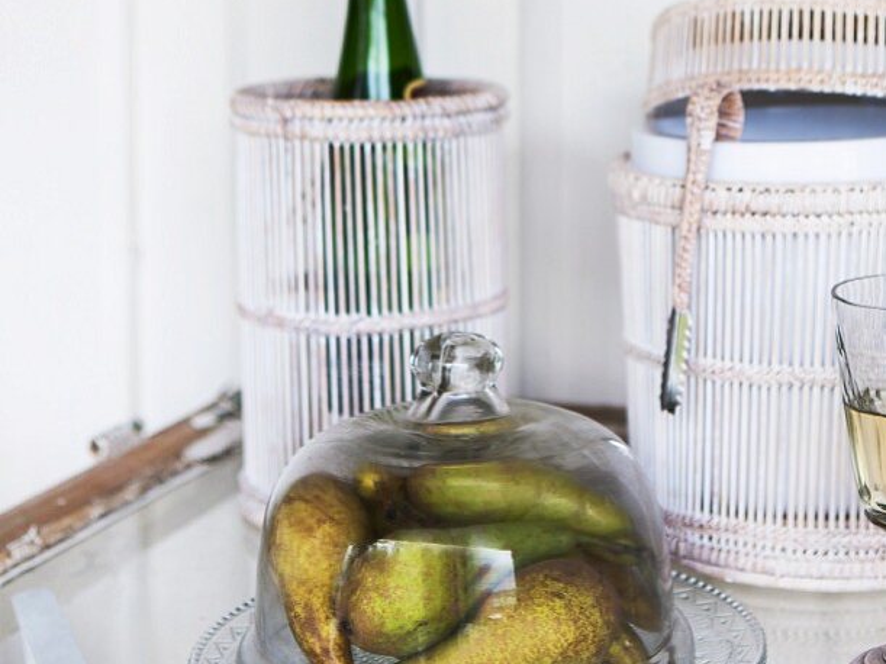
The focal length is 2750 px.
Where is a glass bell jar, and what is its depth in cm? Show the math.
Location: (464, 573)
Edges: (257, 576), (669, 573)
Span in pixels = √((669 − 257)² + (576 − 573)²) = 412 px
Real span ≈ 16.1 cm
Depth = focal length × real span / span in pixels = 2750 × 16.1 / 412 = 107.5 cm
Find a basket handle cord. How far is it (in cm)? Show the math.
Location: (699, 138)
Edges: (664, 409), (715, 81)
Span in pixels = √((715 − 664)² + (409 − 81)²) = 332 px
Real span ≈ 14.6 cm
Depth = focal length × real span / span in pixels = 2750 × 14.6 / 332 = 120.9 cm
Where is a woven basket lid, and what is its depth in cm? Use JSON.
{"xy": [812, 64], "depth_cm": 122.3}
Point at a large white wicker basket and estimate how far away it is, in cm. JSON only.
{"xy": [785, 277], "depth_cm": 120.5}
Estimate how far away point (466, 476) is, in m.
1.08
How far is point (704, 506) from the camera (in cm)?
123.5
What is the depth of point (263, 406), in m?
1.33
